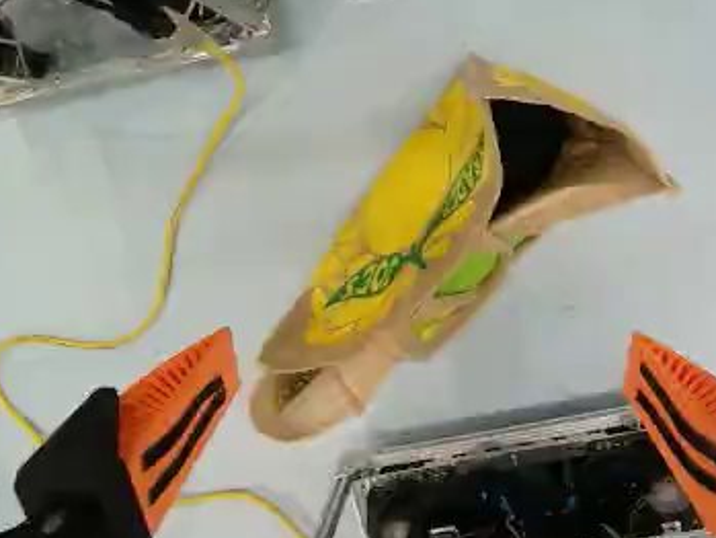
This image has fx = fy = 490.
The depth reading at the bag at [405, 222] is 608 millimeters.
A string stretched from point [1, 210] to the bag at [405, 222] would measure 709 millimeters.
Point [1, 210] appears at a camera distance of 892 millimeters.
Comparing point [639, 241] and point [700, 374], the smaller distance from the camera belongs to point [700, 374].
